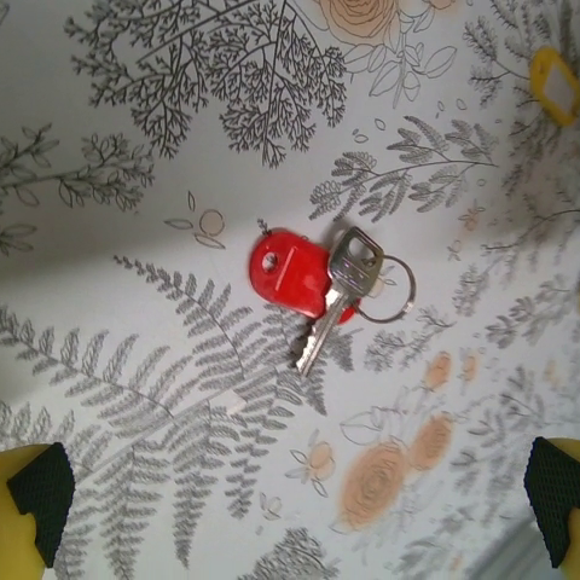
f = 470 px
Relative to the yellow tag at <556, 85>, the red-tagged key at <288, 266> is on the left in the image.
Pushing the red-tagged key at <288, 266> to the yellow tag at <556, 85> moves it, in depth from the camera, farther
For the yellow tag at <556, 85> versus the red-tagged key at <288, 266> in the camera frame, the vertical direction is up.
